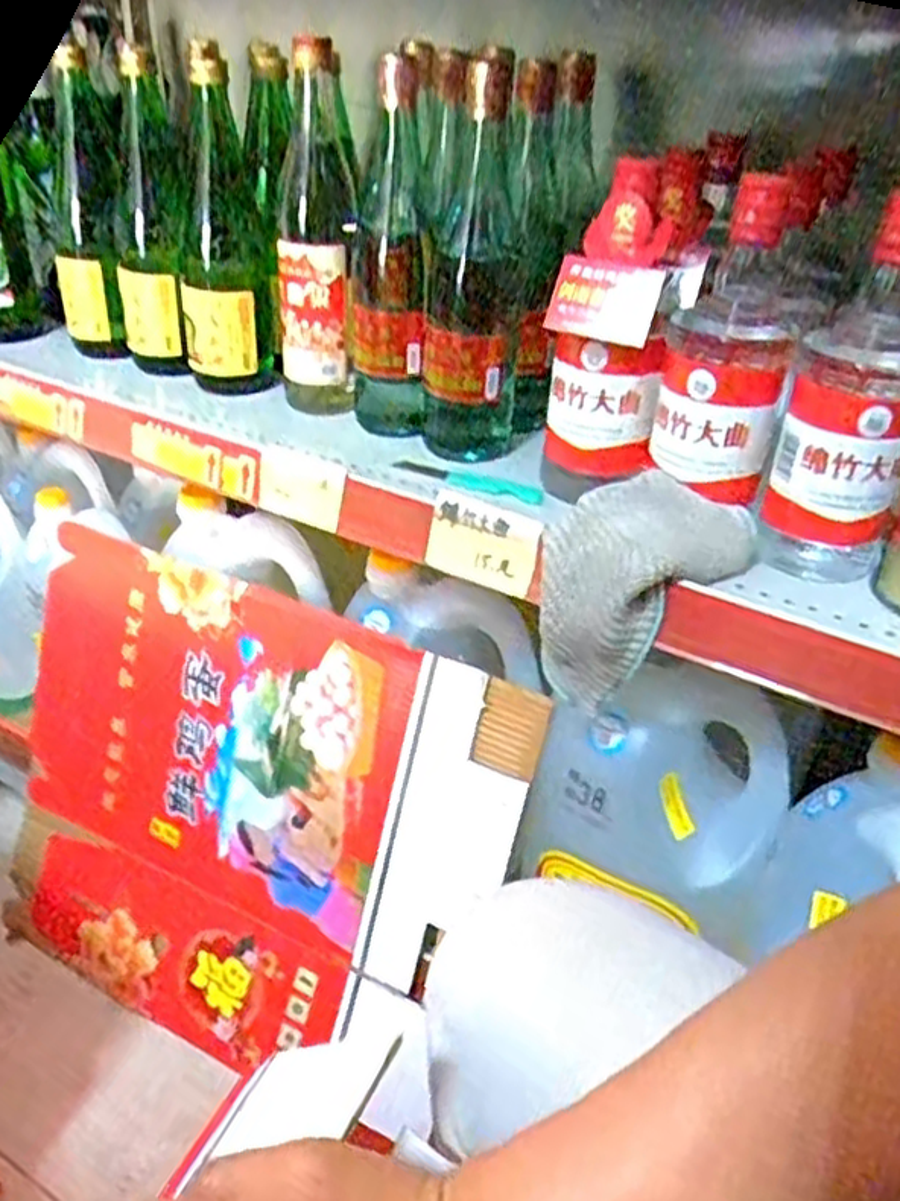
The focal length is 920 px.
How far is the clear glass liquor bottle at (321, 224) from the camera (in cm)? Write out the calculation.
Edge pixels: (317, 34), (314, 414)
Real span ≈ 29.0 cm
Span in pixels = √((317 − 314)² + (414 − 34)²) = 380 px
Distance from the camera = focal length × real span ÷ span in pixels = 920 × 29.0 ÷ 380 = 70.2 cm
